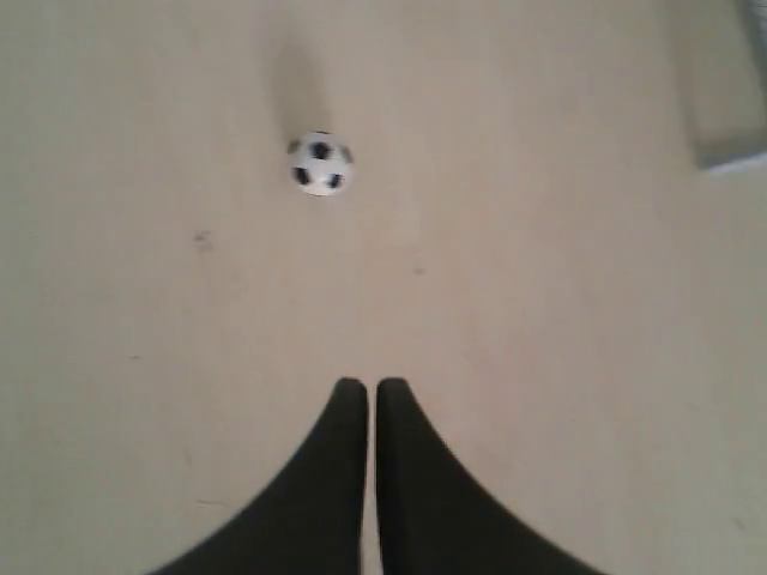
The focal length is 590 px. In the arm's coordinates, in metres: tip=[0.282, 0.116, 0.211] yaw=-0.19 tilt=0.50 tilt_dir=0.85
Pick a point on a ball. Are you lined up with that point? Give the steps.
Ball: pixel (320, 158)
Where the gripper would land: (267, 346)
Offset right in the picture ~ 0.021 m
Offset up in the picture ~ 0.100 m
Picture right, in the arm's axes = (cos(yaw), sin(yaw)) = (cos(-0.19), sin(-0.19)) = (0.982, -0.189)
Picture up, in the arm's axes = (-sin(yaw), cos(yaw)) = (0.189, 0.982)
Move = offset right * picture right + offset up * picture up = 0.021 * (0.982, -0.189) + 0.100 * (0.189, 0.982) = (0.040, 0.094) m
New position = tip + move = (0.282, 0.116) + (0.040, 0.094) = (0.322, 0.210) m
Distance to move = sqrt(0.040**2 + 0.094**2) = 0.102 m
Lined up (within 0.02 m)? 0.102 >= 0.02, so no
